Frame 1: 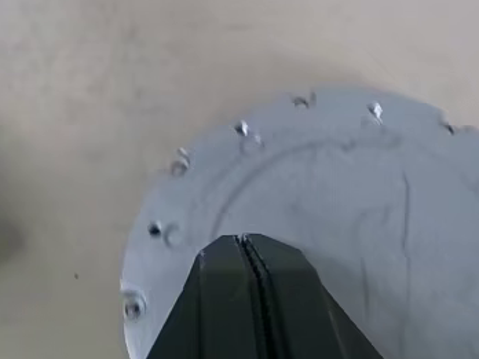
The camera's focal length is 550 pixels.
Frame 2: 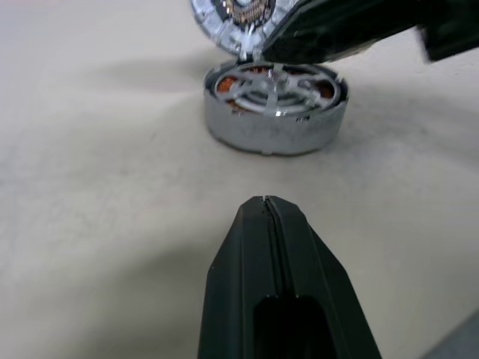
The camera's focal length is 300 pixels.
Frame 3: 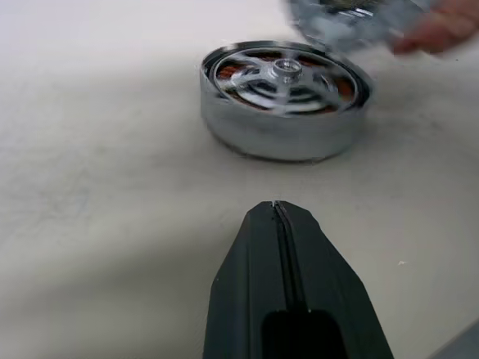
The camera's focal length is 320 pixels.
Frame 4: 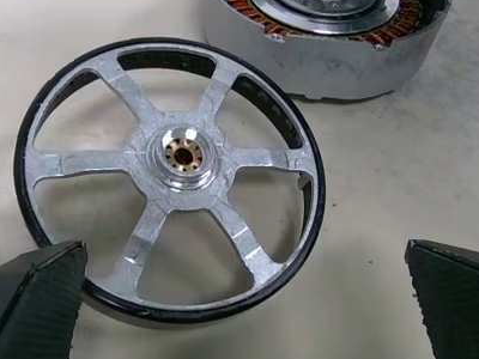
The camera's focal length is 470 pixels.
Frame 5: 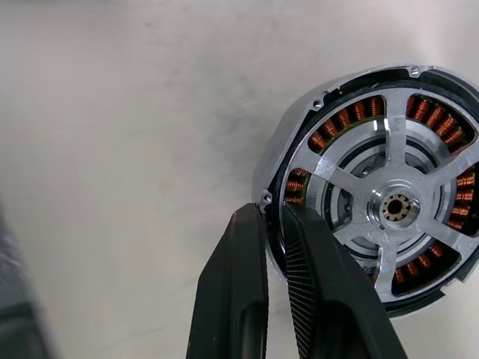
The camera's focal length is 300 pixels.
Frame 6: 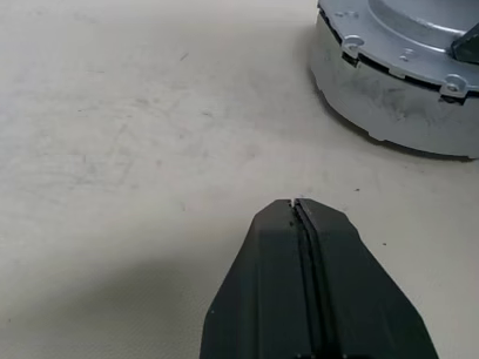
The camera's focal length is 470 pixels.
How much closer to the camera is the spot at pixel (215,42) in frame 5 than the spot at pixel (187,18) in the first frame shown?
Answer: 5.0 centimeters
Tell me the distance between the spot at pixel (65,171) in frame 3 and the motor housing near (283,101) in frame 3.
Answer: 10.9 centimeters
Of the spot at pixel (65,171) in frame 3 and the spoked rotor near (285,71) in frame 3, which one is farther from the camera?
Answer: the spoked rotor near (285,71) in frame 3
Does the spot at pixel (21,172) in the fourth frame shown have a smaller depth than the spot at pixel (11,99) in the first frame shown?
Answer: yes
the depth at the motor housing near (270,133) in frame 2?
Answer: 16.6 centimeters
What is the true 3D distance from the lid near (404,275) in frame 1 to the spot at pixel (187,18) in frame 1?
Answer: 11.8 centimeters
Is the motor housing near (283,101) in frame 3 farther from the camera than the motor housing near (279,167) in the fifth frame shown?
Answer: yes
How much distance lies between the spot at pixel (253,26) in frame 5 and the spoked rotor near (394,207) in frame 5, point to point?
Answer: 9.8 centimeters
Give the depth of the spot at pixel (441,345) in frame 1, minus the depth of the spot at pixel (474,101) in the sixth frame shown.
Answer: -4.2 centimeters
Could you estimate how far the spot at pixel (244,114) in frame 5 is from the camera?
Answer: 13.3 centimeters
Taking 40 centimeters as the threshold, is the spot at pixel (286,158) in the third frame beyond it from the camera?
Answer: no
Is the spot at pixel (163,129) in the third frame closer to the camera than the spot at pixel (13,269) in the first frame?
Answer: no
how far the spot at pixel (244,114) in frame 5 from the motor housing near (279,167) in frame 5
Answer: 4.7 centimeters
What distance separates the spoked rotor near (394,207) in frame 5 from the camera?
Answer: 9.3 centimeters
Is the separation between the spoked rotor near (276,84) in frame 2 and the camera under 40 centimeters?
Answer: yes
